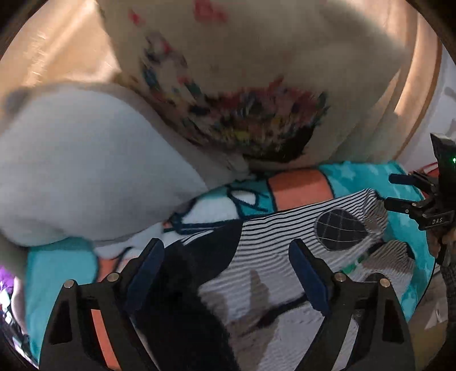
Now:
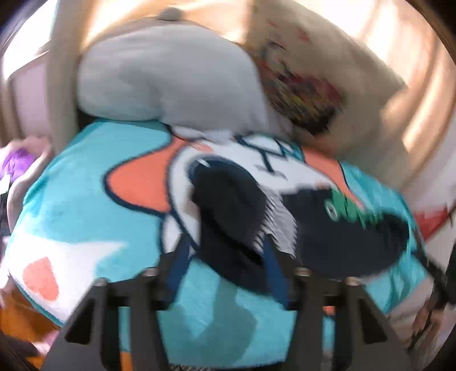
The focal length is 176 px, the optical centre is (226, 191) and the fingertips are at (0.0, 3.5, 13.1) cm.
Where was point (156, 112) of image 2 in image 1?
[65, 235]
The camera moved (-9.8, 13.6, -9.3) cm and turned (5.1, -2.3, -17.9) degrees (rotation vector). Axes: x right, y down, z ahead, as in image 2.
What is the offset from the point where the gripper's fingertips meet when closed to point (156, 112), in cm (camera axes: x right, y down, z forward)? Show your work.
Match in image 1: (65, 235)
Lens distortion: too large to triangulate
Depth ~ 26.1 cm
Right of the camera ~ -11.9 cm
Down from the camera ~ -13.6 cm
From the fingertips = (right, down, depth) - fingertips = (-11.9, -13.6, 26.1) - (0.0, 3.5, 13.1) = (-11.9, -17.1, 13.0) cm
Between the fingers? no
